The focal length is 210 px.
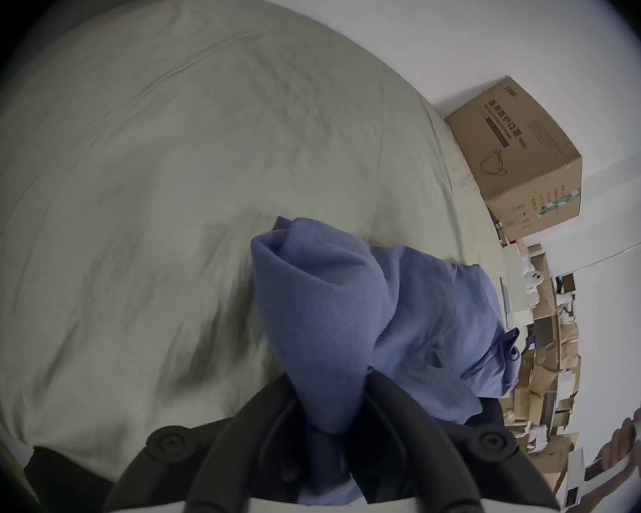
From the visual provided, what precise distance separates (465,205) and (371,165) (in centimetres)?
34.3

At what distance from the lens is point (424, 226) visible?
10.07 inches

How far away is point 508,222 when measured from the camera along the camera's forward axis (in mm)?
753

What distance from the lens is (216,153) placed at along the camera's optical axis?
5.18 inches

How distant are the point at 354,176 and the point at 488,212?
771 mm

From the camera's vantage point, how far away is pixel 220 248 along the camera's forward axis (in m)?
0.114

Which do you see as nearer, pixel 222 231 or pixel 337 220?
pixel 222 231

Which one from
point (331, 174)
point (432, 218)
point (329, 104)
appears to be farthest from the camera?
point (432, 218)

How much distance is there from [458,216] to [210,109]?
1.375 feet

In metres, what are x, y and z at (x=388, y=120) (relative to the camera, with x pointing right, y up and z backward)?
(0.119, 0.248, -0.328)

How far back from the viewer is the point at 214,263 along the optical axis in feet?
0.361

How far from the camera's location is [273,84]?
0.632 feet

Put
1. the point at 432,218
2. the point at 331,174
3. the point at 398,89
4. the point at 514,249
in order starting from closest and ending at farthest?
the point at 331,174 → the point at 432,218 → the point at 398,89 → the point at 514,249

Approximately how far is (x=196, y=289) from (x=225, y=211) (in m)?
0.050

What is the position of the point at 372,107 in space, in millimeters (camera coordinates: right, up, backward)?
(87, 263, -313)

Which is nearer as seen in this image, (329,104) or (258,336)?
(258,336)

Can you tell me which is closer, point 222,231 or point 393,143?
point 222,231

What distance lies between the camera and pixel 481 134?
2.317 ft

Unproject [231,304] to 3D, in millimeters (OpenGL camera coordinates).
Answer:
(-48, -25, -108)

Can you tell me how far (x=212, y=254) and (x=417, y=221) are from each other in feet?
0.755

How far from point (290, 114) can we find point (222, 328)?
7.90 inches

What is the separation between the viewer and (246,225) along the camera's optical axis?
12.8 cm

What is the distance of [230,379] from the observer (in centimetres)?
9.4
